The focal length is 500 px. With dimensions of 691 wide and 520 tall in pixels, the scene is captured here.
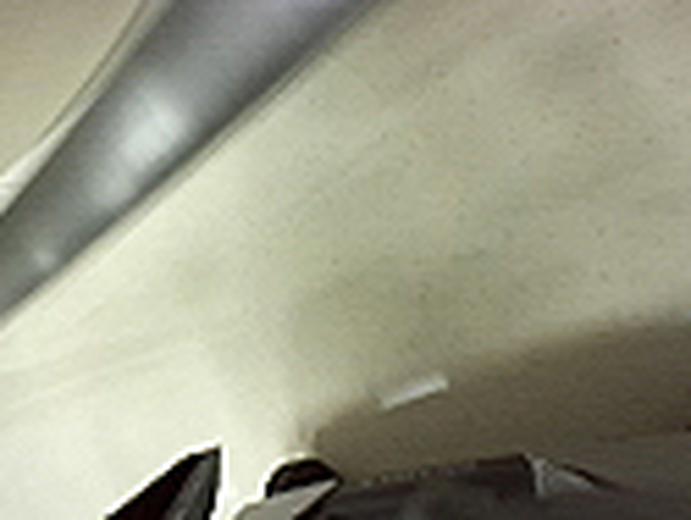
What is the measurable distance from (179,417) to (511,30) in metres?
0.932

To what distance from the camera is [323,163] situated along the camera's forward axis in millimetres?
759

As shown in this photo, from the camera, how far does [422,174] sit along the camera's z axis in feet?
2.268

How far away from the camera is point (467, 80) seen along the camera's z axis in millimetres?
647

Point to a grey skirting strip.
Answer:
(118,152)

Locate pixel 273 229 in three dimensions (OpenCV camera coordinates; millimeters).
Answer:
(-120, -51, 820)

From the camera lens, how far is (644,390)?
22.63 inches

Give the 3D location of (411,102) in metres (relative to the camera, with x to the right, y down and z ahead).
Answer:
(0.088, -0.214, 0.683)

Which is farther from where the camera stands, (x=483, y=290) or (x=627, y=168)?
(x=483, y=290)

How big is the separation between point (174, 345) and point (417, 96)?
2.237ft

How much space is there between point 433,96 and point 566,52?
15.9 cm

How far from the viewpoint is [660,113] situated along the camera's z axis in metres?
0.548

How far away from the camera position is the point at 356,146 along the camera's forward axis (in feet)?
2.406

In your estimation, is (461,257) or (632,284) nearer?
(632,284)

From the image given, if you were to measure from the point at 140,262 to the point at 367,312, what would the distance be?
49.4 centimetres

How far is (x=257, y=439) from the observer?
92.2cm

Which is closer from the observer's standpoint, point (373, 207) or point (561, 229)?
point (561, 229)

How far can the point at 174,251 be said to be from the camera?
35.89 inches
